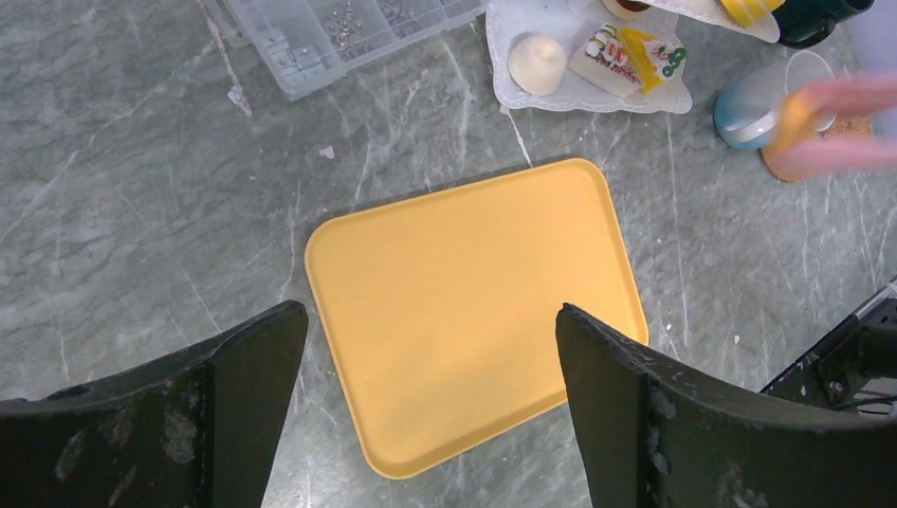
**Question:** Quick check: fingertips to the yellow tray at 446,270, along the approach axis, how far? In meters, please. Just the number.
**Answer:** 0.169

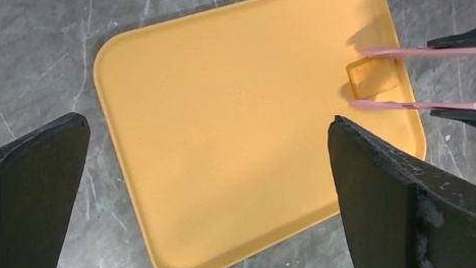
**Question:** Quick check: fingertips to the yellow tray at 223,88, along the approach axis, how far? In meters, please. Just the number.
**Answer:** 0.164

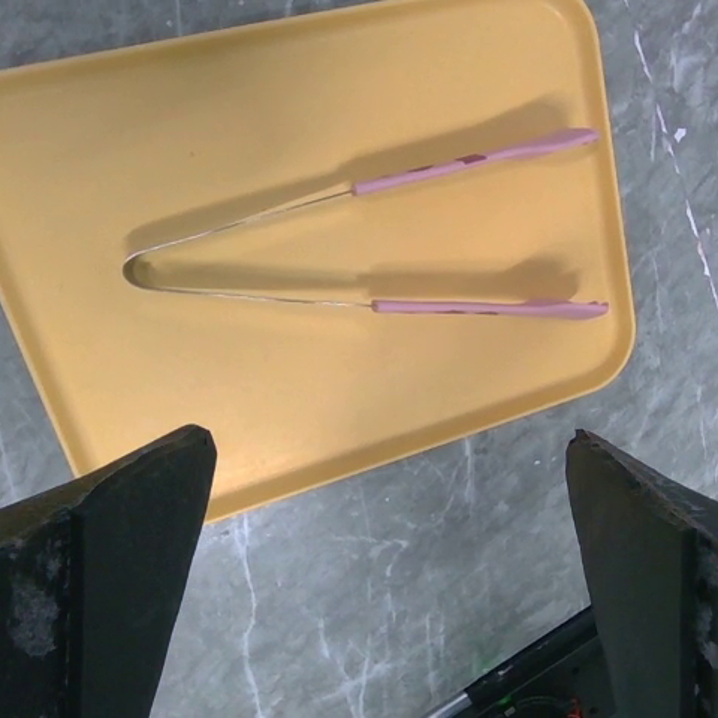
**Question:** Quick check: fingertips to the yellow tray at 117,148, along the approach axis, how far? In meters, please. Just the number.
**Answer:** 0.175

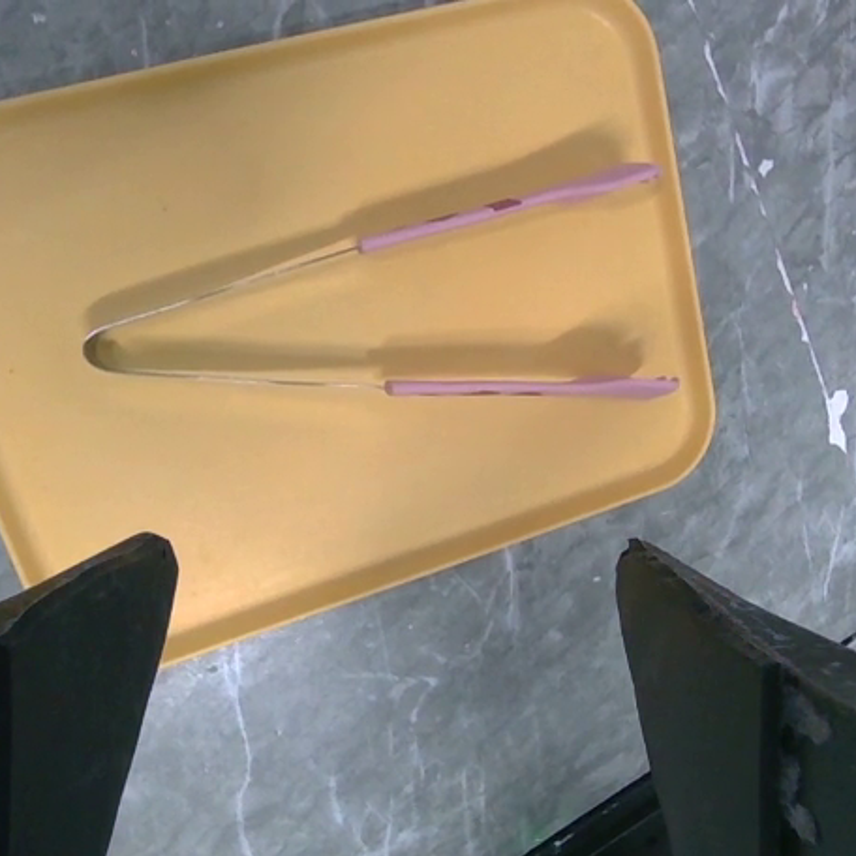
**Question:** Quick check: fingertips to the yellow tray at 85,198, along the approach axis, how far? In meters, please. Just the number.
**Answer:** 0.184

